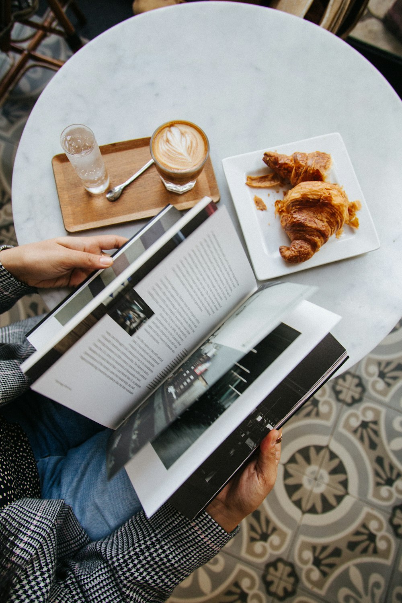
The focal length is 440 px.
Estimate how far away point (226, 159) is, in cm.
63.5
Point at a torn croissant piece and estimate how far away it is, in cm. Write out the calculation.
Location: (313, 218)
Edges: (279, 251), (343, 189)
Size in pixels = sqrt((343 - 279)^2 + (251 - 189)^2) = 89 px
Physical size: about 12.1 cm
Depth = focal length * physical size / size in pixels = 440 * 12.1 / 89 = 59.8 cm
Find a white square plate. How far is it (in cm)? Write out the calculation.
Location: (270, 224)
Edges: (231, 195), (374, 225)
Size in pixels = sqrt((374 - 231)^2 + (225 - 195)^2) = 146 px
Physical size: about 21.0 cm
Depth = focal length * physical size / size in pixels = 440 * 21.0 / 146 = 63.3 cm
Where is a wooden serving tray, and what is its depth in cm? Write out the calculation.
Location: (131, 196)
Edges: (58, 193), (216, 181)
Size in pixels = sqrt((216 - 58)^2 + (193 - 181)^2) = 158 px
Physical size: about 23.2 cm
Depth = focal length * physical size / size in pixels = 440 * 23.2 / 158 = 64.6 cm
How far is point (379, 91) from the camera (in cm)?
68.2
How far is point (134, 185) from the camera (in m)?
0.65
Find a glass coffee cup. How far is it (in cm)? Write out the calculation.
Location: (179, 154)
Edges: (178, 119), (180, 193)
Size in pixels = sqrt((180 - 178)^2 + (193 - 119)^2) = 74 px
Physical size: about 10.1 cm
Depth = focal length * physical size / size in pixels = 440 * 10.1 / 74 = 60.1 cm
